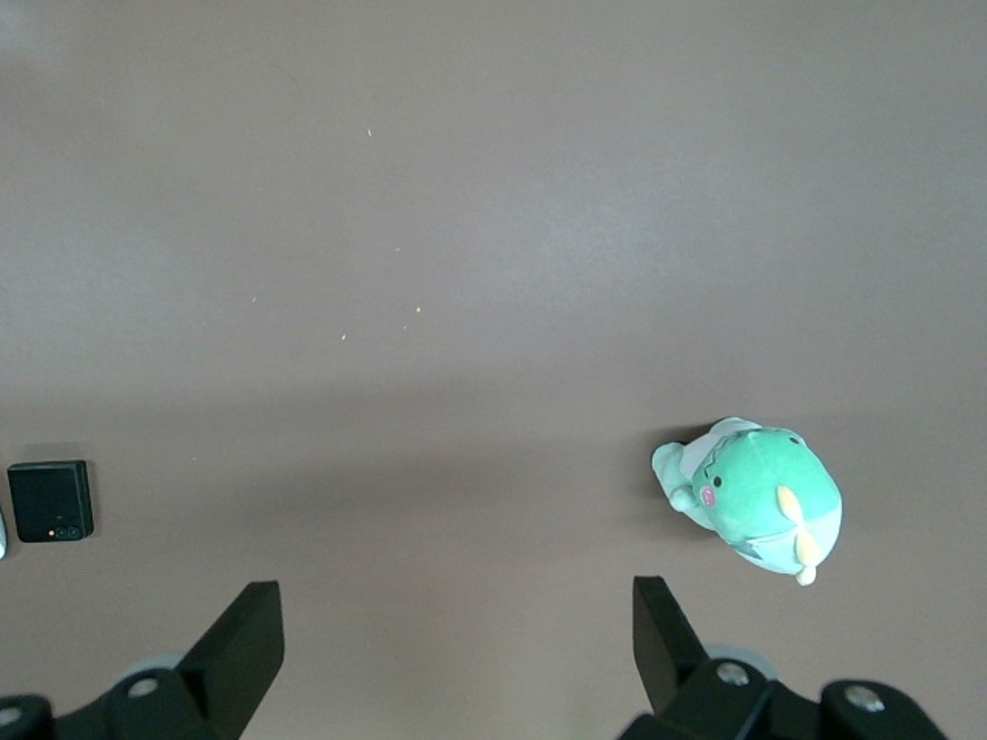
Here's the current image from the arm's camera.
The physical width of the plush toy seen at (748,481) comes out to 4 in.
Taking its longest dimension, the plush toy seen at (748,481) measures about 6 in.
